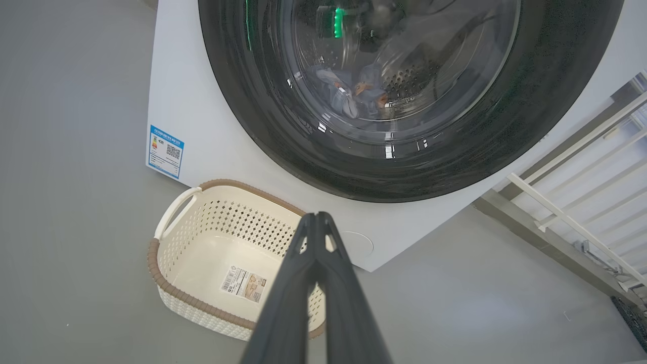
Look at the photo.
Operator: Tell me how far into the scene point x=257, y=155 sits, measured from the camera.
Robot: 431 mm
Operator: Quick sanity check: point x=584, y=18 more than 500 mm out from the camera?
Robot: no
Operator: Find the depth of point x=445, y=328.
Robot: 625 mm
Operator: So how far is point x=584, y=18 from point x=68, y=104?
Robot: 846 mm
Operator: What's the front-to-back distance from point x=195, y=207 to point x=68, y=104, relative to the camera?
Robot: 97 mm
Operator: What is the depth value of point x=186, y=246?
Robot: 433 mm
